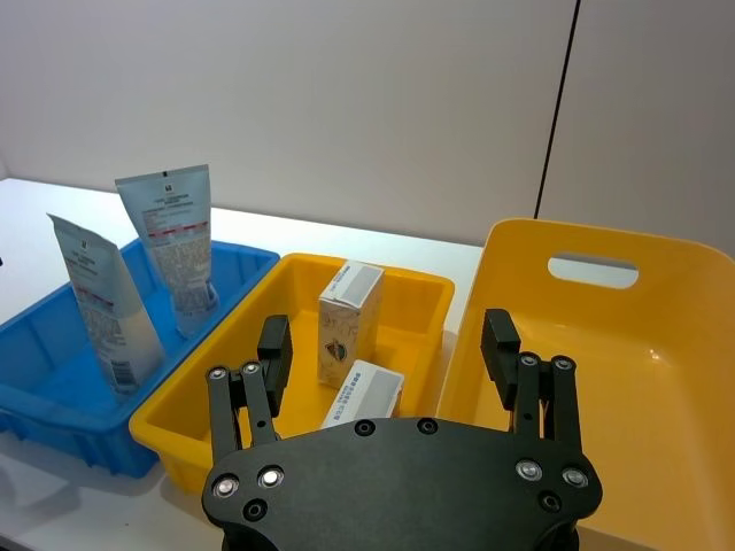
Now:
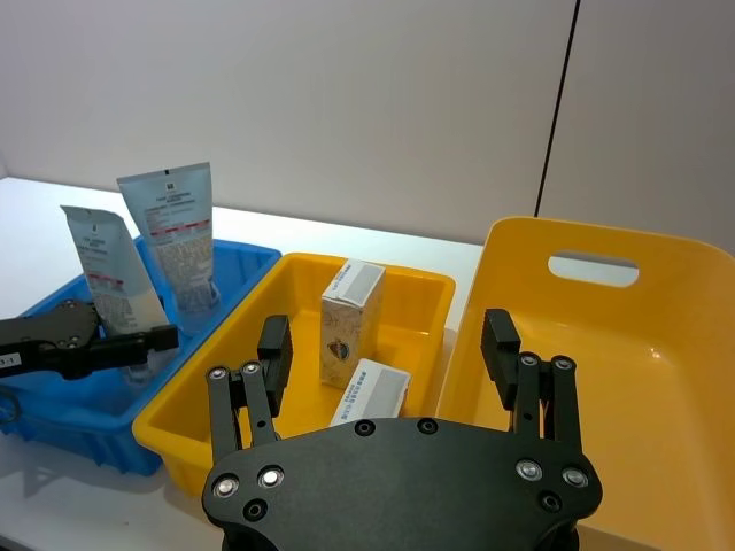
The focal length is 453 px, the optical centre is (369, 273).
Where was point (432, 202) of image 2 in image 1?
[431, 203]
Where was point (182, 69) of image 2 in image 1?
[181, 70]
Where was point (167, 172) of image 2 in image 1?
[165, 174]
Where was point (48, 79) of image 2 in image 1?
[48, 80]
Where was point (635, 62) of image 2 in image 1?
[634, 63]
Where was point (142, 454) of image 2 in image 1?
[136, 453]
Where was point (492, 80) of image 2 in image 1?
[491, 82]
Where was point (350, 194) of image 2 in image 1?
[350, 195]
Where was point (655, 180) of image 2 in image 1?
[654, 182]
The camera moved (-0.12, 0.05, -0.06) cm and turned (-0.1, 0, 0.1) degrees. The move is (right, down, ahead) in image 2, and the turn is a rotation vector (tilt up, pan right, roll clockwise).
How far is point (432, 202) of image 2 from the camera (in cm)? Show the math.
In image 1: (431, 203)
Lens distortion: small
Corrected for the turn = (431, 203) rotated by (0.1, 0, -0.1) degrees = (431, 202)
Disparity in x = 431 - 432 = -1 px, too small to triangulate
Depth: about 57.9 cm
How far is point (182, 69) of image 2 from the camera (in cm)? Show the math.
In image 1: (181, 70)
Lens distortion: small
Corrected for the turn = (181, 70) rotated by (0.1, 0, -0.1) degrees = (180, 69)
Disparity in x = 180 - 182 = -2 px, too small to triangulate
Depth: about 59.2 cm
